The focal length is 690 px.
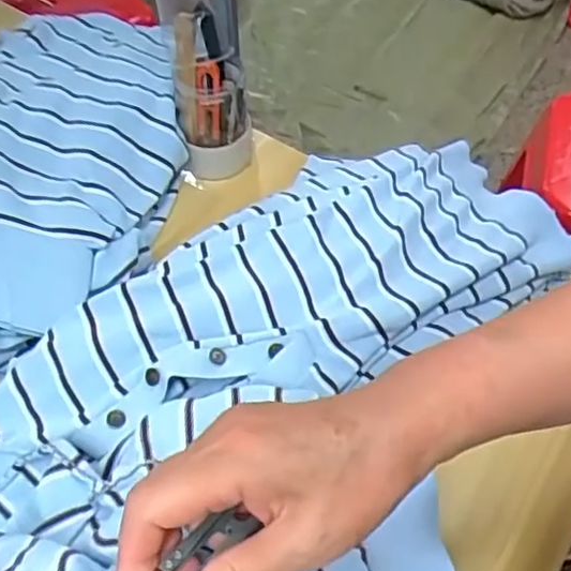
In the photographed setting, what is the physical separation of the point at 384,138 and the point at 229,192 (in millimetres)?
1288

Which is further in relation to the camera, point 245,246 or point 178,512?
point 245,246

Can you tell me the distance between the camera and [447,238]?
24.13 inches

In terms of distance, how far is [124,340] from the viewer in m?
0.543

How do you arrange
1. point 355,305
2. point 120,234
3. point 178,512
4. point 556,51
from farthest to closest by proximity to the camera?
point 556,51 > point 120,234 > point 355,305 > point 178,512

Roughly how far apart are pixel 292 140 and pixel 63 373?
4.610ft

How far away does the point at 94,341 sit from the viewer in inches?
21.51

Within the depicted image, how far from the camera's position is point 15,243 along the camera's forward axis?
0.591 metres

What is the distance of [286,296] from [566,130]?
0.793 meters

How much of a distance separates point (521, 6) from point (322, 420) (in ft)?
7.662

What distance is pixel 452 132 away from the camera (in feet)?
6.546

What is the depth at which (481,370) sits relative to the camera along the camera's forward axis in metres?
0.273

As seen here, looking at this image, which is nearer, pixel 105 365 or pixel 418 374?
pixel 418 374

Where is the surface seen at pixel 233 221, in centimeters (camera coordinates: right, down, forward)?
(-4.8, -5.9, 62.7)

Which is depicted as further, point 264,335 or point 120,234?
point 120,234

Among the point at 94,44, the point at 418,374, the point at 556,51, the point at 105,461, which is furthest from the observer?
the point at 556,51

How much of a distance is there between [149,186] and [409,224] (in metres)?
0.255

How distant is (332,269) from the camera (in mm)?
576

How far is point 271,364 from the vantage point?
54.0 centimetres

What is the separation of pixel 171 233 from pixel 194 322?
6.82 inches

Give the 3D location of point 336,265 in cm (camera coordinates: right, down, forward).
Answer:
(4.3, -1.7, 57.9)

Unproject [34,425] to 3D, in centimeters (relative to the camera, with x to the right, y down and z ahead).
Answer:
(-18.9, 10.6, 52.4)

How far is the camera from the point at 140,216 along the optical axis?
65.6 cm
